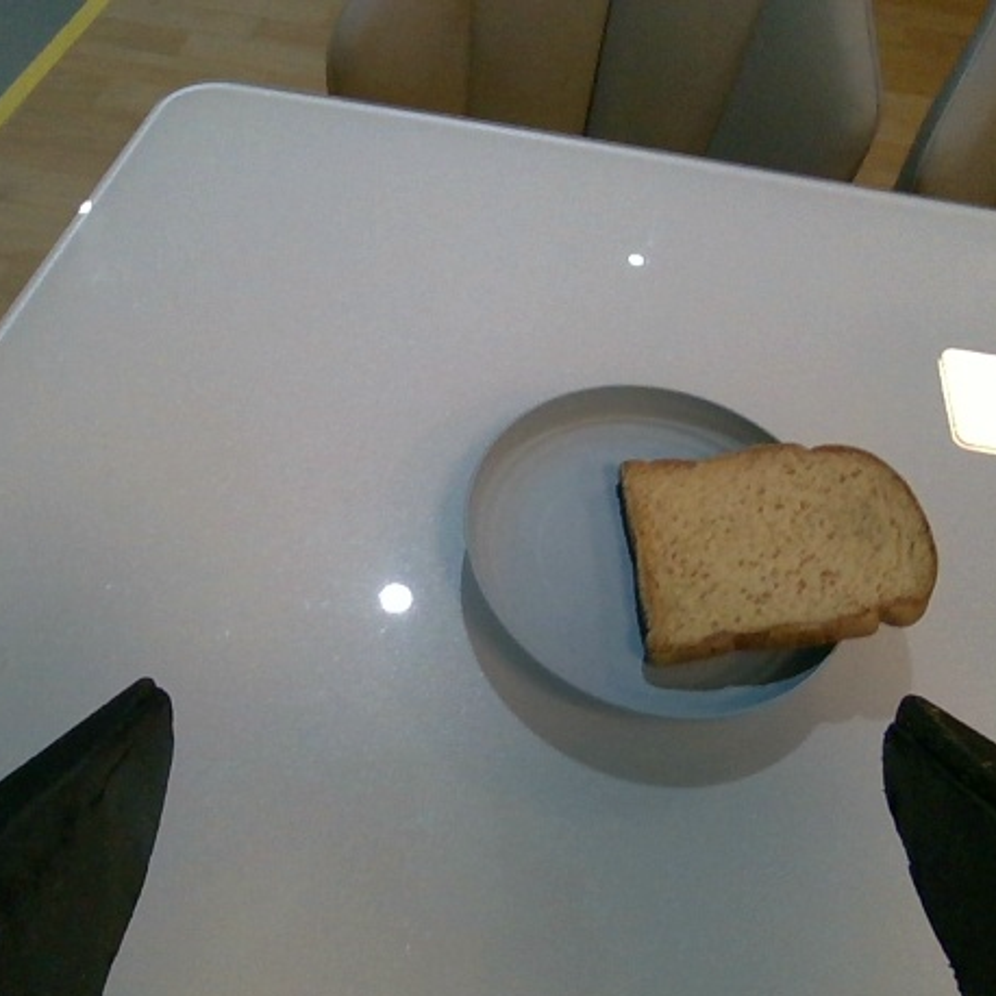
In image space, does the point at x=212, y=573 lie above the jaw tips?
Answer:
yes
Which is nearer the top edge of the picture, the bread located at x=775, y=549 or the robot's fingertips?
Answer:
the bread located at x=775, y=549
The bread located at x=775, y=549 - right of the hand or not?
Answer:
yes
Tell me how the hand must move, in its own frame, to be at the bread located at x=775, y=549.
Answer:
right by 155 mm, then down by 152 mm, then forward by 291 mm
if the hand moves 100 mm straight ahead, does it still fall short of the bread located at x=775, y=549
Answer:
yes
